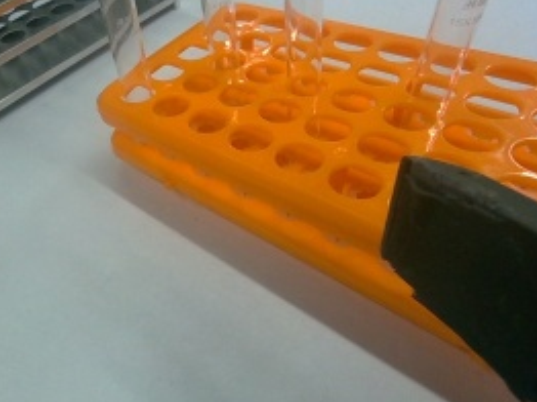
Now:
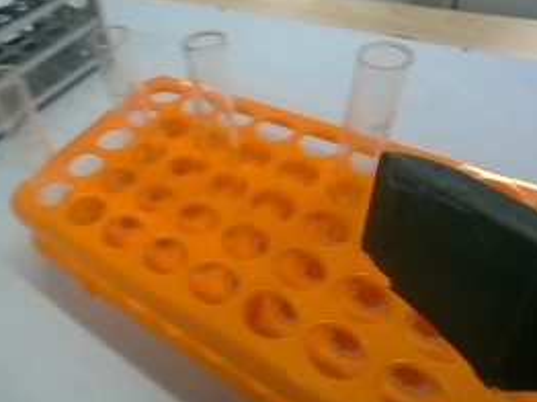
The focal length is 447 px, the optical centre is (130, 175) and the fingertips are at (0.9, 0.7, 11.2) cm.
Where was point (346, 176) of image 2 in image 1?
[426, 76]
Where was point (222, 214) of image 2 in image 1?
[302, 107]
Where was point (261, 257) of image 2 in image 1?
[343, 139]
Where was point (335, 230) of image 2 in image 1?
[416, 119]
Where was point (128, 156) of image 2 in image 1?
[208, 65]
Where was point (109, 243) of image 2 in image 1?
[194, 128]
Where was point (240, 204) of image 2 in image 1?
[321, 99]
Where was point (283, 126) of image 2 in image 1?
[362, 40]
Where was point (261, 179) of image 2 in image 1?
[341, 80]
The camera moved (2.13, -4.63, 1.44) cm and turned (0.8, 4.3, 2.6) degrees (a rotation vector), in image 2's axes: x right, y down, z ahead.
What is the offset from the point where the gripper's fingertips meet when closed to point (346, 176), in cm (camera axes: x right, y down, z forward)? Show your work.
In image 1: (426, 76)
Lens distortion: small
Corrected for the turn = (426, 76) rotated by (-0.8, -4.3, -2.6) degrees = (375, 75)
Shift in y = 75 - 176 = -101 px
Pixels from centre = 75 - 175 = -100 px
Depth = (focal length * move down - pixels from centre * move ahead) / shift = (447 * (-4.63) - (-100) * 1.44) / (-101) = (-2069.61 - (-144)) / (-101) = -1925.61 / (-101) = 19.1 cm
Right of the camera = (x - centre x) * depth / focal length = (346 - 130) * 19.1 / 447 = 9.2 cm
Down from the camera = (y - centre y) * depth / focal length = (176 - 175) * 19.1 / 447 = 0.0 cm
From the fingertips = (right, down, depth) - fingertips = (9.2, 0.0, 19.1) - (0.9, 0.7, 11.2) = (8.3, -0.7, 7.9) cm
Between the fingers? no
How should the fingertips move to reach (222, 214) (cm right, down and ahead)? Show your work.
In image 1: (302, 107)
Lens distortion: small
Corrected for the turn = (302, 107) rotated by (-0.8, -4.3, -2.6) degrees = (261, 108)
Shift in y = 108 - 214 = -106 px
Pixels from centre = 108 - 175 = -67 px
Depth = (focal length * move down - pixels from centre * move ahead) / shift = (447 * (-4.63) - (-67) * 1.44) / (-106) = (-2069.61 - (-96.48)) / (-106) = -1973.13 / (-106) = 18.6 cm
Right of the camera = (x - centre x) * depth / focal length = (222 - 130) * 18.6 / 447 = 3.8 cm
Down from the camera = (y - centre y) * depth / focal length = (214 - 175) * 18.6 / 447 = 1.6 cm
From the fingertips = (right, down, depth) - fingertips = (3.8, 1.6, 18.6) - (0.9, 0.7, 11.2) = (2.9, 0.9, 7.4) cm
Between the fingers? no
